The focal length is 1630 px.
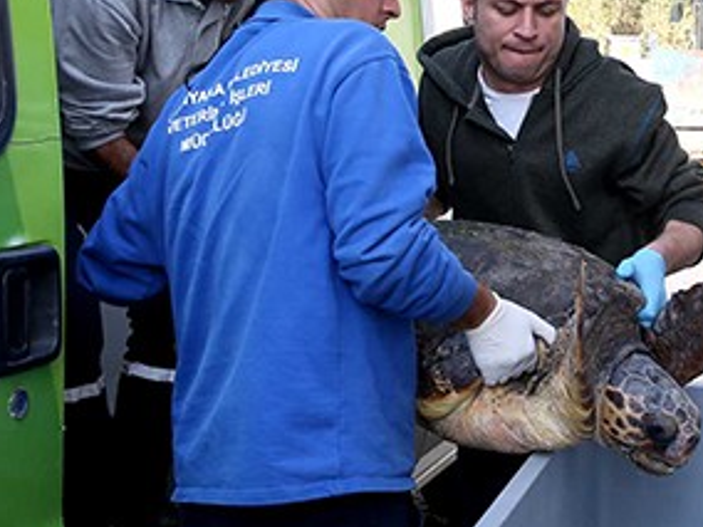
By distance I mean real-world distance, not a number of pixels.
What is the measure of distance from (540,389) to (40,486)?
97 centimetres

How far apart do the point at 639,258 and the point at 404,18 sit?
197 cm

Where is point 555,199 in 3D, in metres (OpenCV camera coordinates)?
(0.47, -0.15, 3.77)

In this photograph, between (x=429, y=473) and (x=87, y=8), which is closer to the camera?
(x=87, y=8)

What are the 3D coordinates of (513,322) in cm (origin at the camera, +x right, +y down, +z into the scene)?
(30, 11, 297)

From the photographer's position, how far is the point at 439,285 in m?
2.63

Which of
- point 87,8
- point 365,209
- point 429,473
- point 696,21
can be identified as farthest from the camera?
point 696,21

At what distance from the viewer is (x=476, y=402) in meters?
3.29

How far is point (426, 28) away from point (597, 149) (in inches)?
81.5

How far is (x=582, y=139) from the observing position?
144 inches

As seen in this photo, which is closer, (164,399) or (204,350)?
(204,350)

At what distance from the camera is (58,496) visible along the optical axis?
3032mm

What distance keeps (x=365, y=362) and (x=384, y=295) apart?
17 centimetres

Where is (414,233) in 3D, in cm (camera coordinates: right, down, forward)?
(10, -5, 257)

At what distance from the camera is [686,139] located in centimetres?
1849

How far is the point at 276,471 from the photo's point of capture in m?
2.68

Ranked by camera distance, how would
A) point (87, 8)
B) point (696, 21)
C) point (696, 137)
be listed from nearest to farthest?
point (87, 8) → point (696, 137) → point (696, 21)

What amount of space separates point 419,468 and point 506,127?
1677 mm

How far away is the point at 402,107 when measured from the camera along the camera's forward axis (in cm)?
264

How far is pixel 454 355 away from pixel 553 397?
0.76 feet

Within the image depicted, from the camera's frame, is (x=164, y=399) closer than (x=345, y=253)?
No

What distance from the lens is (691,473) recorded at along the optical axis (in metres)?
3.17

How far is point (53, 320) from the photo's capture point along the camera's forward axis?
2916 mm
